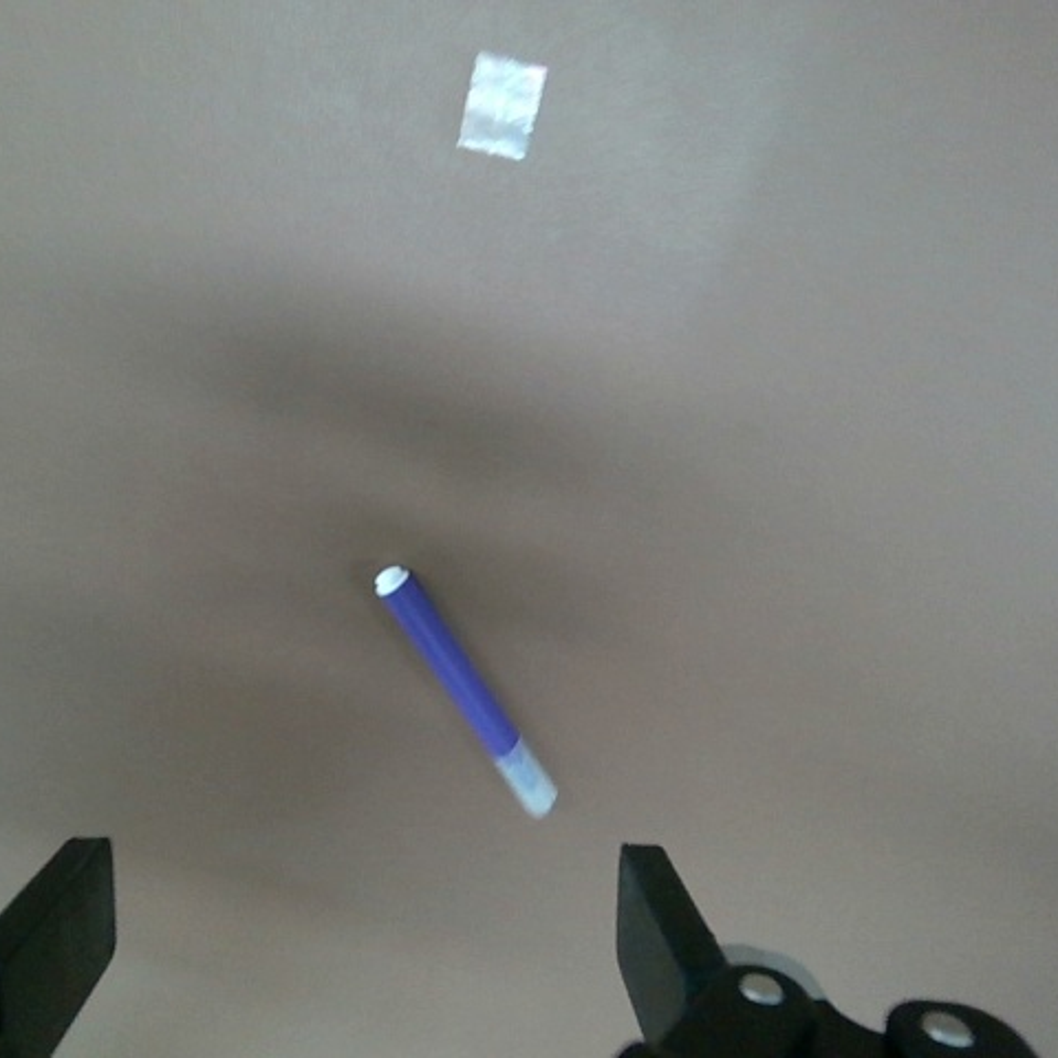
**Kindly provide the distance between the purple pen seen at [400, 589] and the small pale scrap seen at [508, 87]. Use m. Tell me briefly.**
~0.190 meters

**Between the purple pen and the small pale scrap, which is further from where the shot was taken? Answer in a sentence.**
The purple pen, it's more distant.

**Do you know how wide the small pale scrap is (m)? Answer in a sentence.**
It's about 0.024 meters across.

